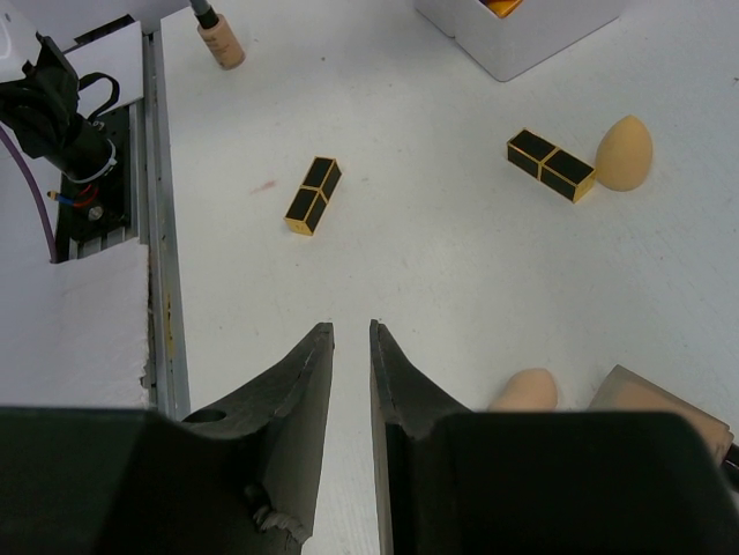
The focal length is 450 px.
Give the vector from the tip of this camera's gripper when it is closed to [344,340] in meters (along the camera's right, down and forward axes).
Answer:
(-0.014, 0.029, 0.219)

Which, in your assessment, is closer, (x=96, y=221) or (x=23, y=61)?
(x=23, y=61)

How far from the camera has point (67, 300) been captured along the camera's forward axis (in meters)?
0.47

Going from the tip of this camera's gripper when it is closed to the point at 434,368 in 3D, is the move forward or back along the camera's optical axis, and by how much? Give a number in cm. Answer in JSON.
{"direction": "forward", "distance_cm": 19.0}

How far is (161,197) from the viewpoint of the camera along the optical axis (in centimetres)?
51.0

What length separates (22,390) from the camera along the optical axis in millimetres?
427

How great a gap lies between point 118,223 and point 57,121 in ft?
0.37

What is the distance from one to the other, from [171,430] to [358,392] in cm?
31.9

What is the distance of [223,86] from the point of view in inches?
22.13

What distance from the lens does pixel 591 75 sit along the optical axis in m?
0.42

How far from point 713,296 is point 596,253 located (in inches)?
3.16

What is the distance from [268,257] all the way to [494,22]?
11.46 inches

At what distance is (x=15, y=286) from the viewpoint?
497mm

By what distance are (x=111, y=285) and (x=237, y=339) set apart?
0.554ft

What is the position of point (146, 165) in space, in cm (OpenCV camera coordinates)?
(-27.2, -14.3, 54.5)

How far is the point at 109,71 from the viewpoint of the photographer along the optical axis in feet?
2.12

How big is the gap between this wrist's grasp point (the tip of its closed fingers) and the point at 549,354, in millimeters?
222

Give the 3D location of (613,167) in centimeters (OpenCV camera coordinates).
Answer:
(19.1, -9.2, 35.1)

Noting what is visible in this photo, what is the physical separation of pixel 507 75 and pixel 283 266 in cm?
28.5

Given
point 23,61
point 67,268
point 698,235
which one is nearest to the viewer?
point 698,235

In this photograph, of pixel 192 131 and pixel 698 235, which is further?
pixel 192 131

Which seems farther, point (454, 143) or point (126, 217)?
point (126, 217)

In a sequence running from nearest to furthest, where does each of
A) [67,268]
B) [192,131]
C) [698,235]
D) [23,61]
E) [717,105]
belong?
[698,235] → [717,105] → [23,61] → [67,268] → [192,131]

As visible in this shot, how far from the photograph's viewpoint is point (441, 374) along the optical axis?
0.34 meters

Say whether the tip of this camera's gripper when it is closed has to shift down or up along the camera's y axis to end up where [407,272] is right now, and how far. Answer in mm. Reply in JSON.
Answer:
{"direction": "up", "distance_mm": 27}

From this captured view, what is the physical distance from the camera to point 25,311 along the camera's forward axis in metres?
0.47

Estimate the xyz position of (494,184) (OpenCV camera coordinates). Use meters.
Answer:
(0.110, -0.088, 0.397)
